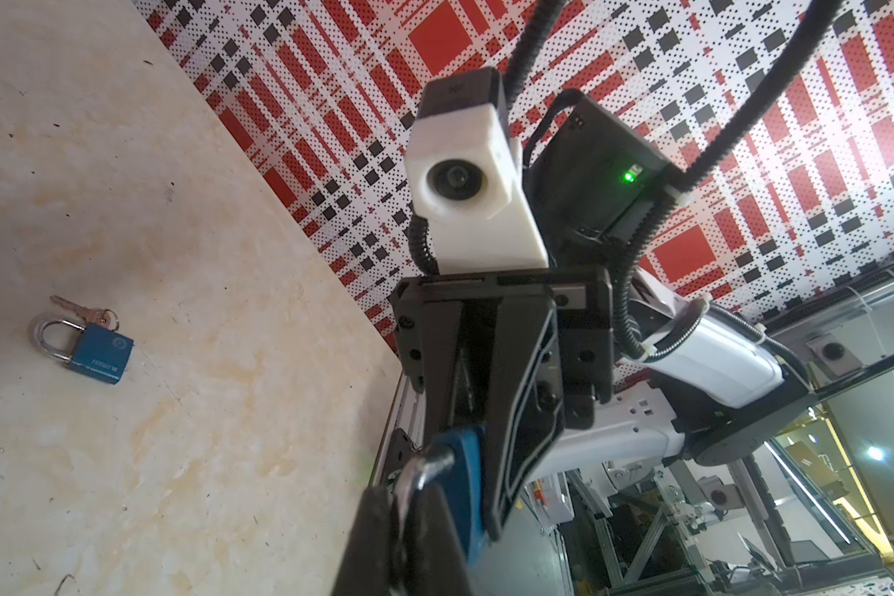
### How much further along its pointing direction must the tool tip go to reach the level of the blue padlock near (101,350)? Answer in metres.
Close to 0.196 metres.

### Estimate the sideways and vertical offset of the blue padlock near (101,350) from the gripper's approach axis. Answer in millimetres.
To center the blue padlock near (101,350) on the tool axis, the gripper moves 226 millimetres to the left and 96 millimetres down.

